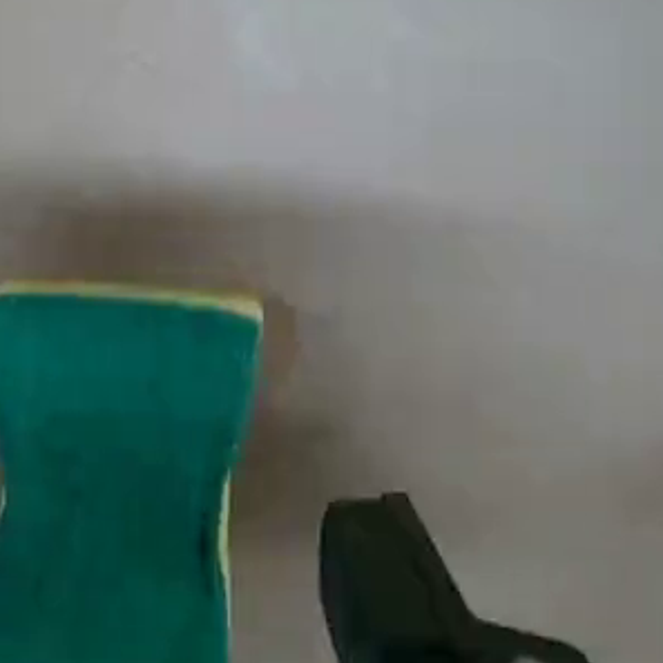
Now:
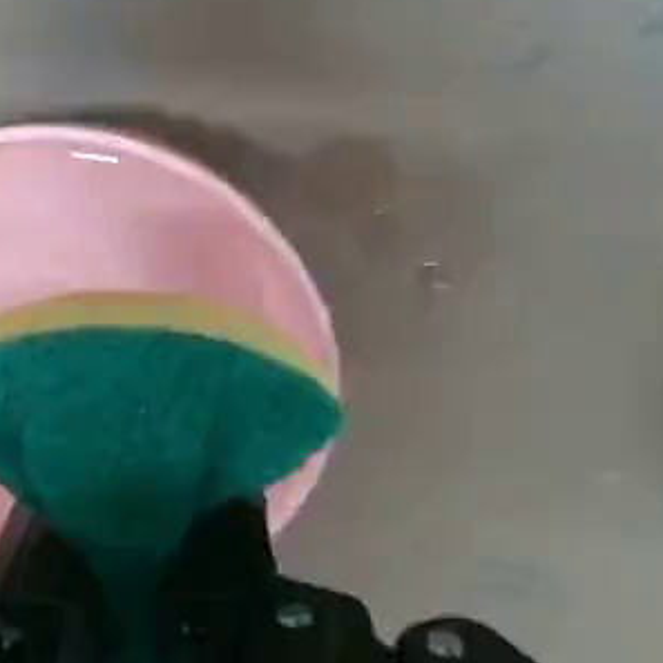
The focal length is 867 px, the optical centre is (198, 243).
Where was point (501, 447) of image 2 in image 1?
out of view
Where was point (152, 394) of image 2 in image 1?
moved
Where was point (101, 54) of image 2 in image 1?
out of view
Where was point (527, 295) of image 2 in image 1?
out of view
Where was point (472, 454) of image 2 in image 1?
out of view
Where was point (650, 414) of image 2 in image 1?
out of view
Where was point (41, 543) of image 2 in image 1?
on the gripper
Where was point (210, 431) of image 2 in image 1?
moved
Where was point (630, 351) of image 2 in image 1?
out of view
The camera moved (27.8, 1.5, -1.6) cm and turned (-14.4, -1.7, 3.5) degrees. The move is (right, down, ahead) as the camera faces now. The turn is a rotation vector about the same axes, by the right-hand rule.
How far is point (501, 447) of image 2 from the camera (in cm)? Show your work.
In image 1: out of view, so can't triangulate
Depth ~ 27.8 cm
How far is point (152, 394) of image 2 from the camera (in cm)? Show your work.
In image 1: it moved, so can't triangulate
Depth ~ 12.5 cm
